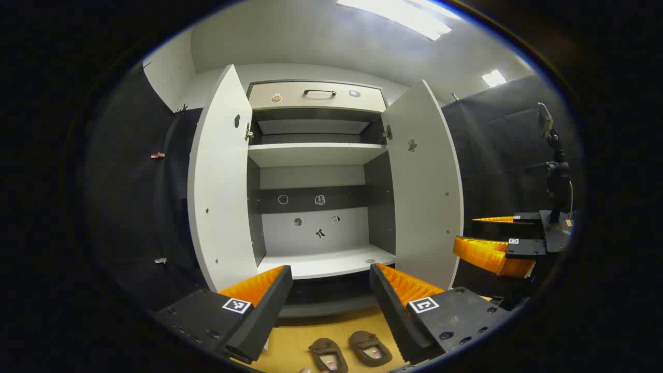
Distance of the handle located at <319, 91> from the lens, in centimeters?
~51.7 centimeters

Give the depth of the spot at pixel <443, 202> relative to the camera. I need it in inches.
~12.2 inches

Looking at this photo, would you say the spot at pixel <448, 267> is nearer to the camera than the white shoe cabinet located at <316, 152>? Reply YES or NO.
YES

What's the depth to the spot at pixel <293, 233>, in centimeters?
~72.1 centimeters

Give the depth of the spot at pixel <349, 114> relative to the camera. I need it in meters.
~0.575 meters

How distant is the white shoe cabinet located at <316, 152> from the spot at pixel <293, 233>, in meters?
~0.428 meters

